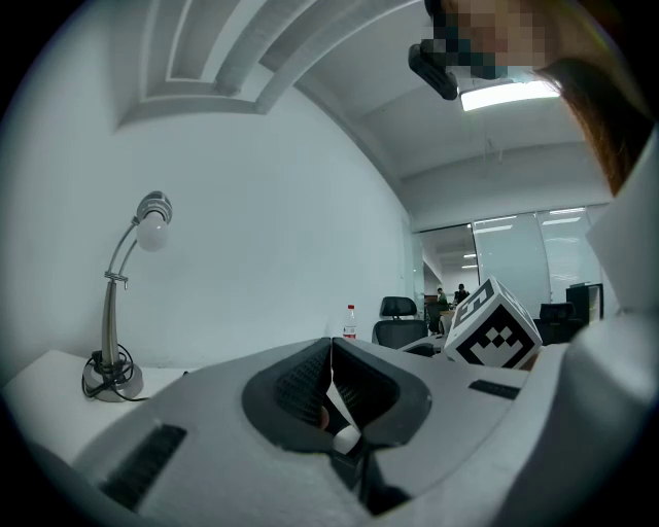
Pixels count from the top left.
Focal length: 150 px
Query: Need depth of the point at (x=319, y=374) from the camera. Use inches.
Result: Approx. 3.4 in
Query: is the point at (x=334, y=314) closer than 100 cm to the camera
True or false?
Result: True
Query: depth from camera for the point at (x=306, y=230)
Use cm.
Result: Approx. 73.6 cm
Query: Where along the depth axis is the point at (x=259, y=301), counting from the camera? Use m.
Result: Approx. 0.539 m
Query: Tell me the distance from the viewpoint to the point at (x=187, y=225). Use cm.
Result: Approx. 37.9 cm
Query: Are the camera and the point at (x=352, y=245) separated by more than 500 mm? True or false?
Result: True
